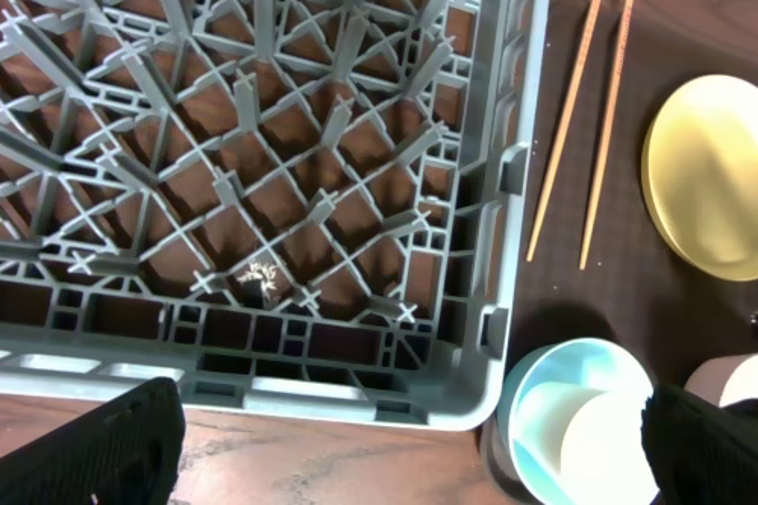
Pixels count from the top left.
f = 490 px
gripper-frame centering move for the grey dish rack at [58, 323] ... left by 210 millimeters, then down by 103 millimeters
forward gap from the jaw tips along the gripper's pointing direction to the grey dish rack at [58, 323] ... 163 millimeters
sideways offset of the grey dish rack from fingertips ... left by 210 millimeters
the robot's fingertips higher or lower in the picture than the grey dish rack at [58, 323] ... lower
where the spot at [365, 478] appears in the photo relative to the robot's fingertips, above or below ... below
